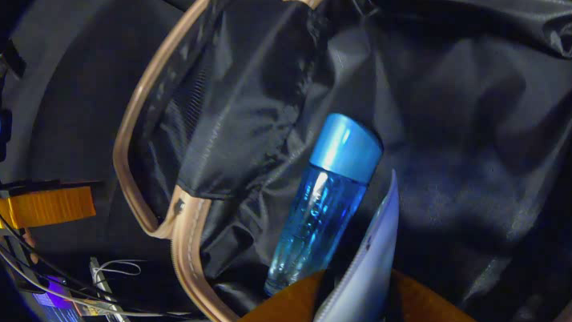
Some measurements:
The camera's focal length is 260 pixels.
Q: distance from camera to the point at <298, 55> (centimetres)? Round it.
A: ~18 cm
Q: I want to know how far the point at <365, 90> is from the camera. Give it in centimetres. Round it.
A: ~18 cm
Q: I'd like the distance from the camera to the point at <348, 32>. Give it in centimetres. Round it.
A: ~19 cm
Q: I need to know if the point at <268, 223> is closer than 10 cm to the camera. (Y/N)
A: N
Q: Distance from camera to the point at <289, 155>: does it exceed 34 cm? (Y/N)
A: N
